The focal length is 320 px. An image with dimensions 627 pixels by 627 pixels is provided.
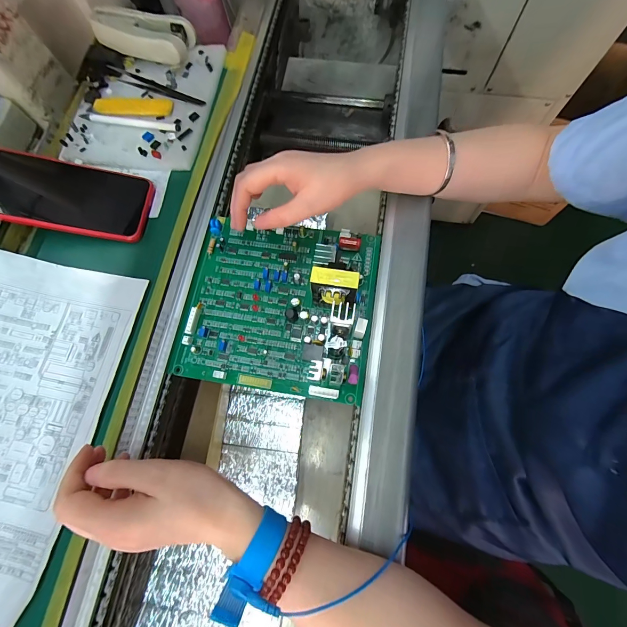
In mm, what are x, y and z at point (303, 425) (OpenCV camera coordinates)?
(-12, 135, 389)

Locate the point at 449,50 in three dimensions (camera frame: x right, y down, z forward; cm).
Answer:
(25.6, -49.4, 60.6)

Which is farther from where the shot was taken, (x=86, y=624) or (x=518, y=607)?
(x=518, y=607)

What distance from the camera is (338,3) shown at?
0.561 metres

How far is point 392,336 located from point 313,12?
63.0 cm

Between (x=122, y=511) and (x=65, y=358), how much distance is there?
0.171 m

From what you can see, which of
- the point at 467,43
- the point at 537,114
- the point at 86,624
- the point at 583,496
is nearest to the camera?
the point at 583,496

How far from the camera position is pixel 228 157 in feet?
1.256

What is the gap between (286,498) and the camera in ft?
1.188

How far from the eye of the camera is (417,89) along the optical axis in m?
0.399

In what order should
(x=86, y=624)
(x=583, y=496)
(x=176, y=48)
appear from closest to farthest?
(x=583, y=496)
(x=86, y=624)
(x=176, y=48)

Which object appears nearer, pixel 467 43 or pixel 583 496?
pixel 583 496

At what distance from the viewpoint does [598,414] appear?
0.208m

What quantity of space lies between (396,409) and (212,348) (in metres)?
0.183

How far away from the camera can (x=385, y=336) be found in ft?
0.990

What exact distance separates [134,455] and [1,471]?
107 mm

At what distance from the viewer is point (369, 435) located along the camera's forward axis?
282 mm

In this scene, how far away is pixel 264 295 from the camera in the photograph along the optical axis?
332mm

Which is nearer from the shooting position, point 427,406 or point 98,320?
point 98,320

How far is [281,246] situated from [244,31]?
0.316 metres

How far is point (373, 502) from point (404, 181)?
0.289m

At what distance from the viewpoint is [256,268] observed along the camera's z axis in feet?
1.121

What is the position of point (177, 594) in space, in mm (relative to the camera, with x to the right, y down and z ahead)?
(-143, 295, 339)
